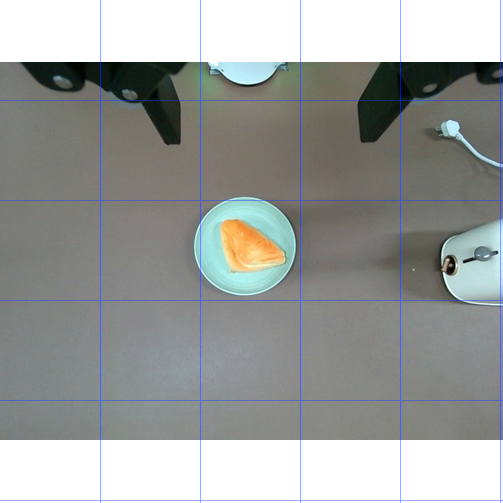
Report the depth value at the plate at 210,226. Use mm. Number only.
615
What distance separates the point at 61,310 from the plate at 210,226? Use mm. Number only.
335
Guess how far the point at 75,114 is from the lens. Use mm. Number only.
692
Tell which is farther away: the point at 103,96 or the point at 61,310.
point at 103,96
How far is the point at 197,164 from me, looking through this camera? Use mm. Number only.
660
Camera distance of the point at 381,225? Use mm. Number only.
627
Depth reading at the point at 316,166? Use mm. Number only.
658
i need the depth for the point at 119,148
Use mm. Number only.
671
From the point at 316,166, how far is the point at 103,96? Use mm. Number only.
521
